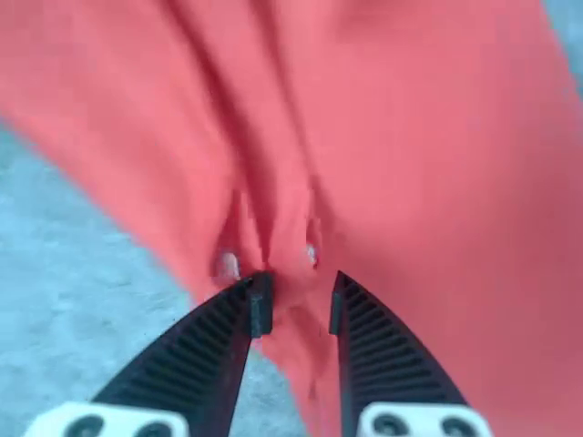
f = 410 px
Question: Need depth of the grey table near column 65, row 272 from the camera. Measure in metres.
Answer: 0.161 metres

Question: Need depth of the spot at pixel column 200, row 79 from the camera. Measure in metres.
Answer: 0.122 metres

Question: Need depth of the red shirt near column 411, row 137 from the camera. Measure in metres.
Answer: 0.129 metres

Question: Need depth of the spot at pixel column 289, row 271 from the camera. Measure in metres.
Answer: 0.145 metres

